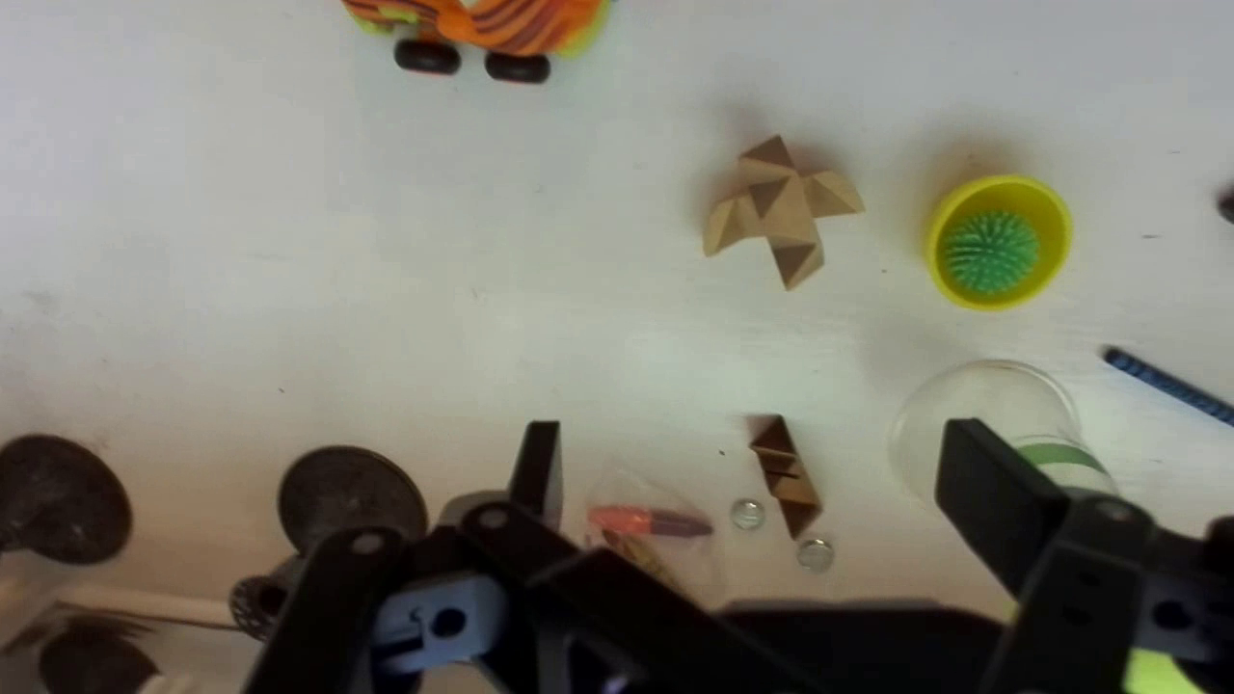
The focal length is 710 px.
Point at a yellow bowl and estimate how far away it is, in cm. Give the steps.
Position in the image: (1048, 234)
Opposite edges: (998, 175), (998, 309)
Apparent size = 309 - 175 = 134 px
Real size: about 6.0 cm
Depth = focal length * real size / apparent size = 710 * 6.0 / 134 = 31.8 cm
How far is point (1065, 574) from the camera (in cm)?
8.9
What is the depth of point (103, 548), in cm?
48.5
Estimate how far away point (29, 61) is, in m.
0.377
